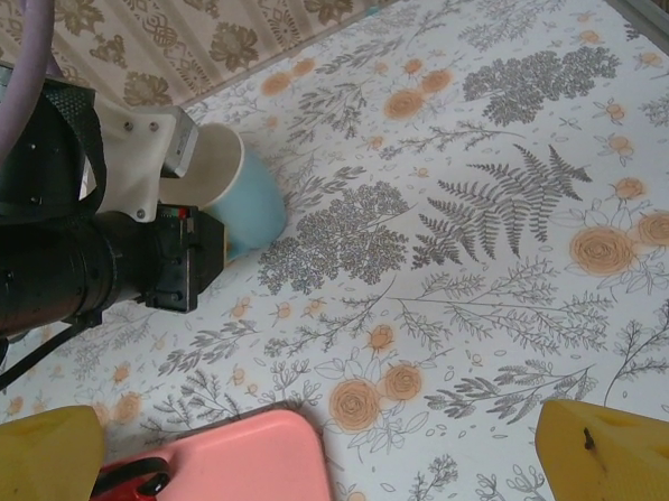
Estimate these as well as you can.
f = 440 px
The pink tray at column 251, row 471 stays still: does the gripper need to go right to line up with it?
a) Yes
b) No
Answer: b
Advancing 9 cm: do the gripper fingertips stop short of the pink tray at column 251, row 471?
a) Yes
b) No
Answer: a
